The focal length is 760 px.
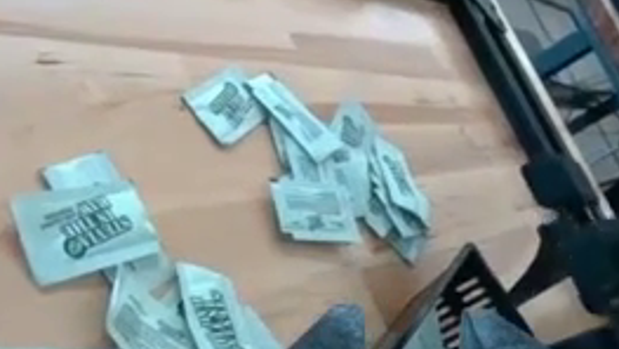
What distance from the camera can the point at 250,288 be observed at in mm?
364

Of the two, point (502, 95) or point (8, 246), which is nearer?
point (8, 246)

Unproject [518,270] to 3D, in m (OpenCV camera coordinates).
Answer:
(0.170, 0.077, 0.606)

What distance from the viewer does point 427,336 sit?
16.15 inches

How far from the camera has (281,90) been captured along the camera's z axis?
47.0cm

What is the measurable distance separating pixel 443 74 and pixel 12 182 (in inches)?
18.59

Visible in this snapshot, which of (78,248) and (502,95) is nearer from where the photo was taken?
(78,248)

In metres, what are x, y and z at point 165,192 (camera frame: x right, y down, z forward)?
(-0.066, 0.008, 0.356)

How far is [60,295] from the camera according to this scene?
0.29 meters

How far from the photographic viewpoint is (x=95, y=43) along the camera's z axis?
1.227ft

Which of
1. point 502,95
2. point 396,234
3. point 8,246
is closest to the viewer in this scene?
point 8,246

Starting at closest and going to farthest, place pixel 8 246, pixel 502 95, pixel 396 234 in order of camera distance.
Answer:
pixel 8 246, pixel 396 234, pixel 502 95

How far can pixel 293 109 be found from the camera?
1.531ft

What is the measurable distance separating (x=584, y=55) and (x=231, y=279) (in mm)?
1484

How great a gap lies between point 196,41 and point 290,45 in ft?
0.30

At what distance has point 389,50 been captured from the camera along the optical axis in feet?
2.08

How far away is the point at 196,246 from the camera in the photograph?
352 millimetres

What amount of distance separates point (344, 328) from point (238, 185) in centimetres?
30.2

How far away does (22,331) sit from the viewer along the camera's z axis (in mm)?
268

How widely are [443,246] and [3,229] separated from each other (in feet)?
1.06

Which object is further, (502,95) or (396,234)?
(502,95)

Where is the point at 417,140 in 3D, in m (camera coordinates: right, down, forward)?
(0.084, -0.026, 0.587)

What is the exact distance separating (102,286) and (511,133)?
54.3 centimetres
